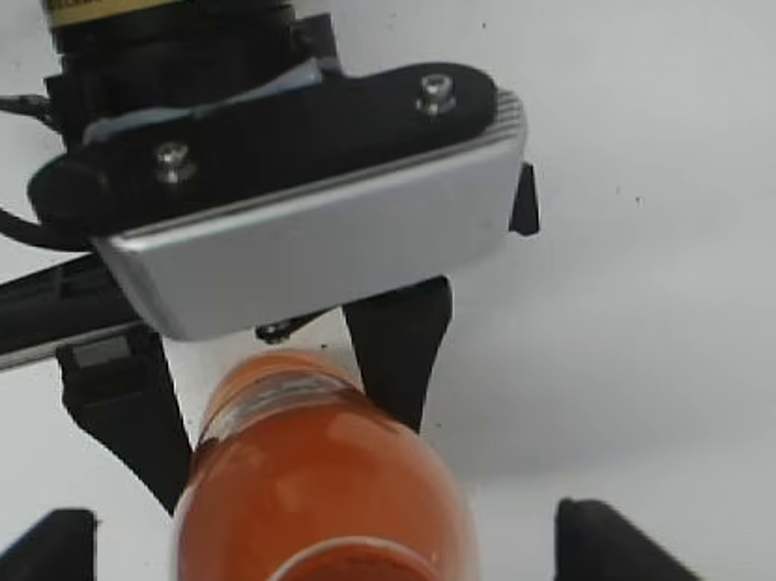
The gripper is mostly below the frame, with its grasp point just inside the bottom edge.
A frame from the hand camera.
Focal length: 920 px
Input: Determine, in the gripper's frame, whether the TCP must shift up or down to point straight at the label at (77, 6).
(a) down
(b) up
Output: (b) up
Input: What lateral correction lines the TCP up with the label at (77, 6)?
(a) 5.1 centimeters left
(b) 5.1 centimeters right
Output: (a) 5.1 centimeters left
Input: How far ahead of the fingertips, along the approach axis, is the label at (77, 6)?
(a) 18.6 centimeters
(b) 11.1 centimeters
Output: (b) 11.1 centimeters
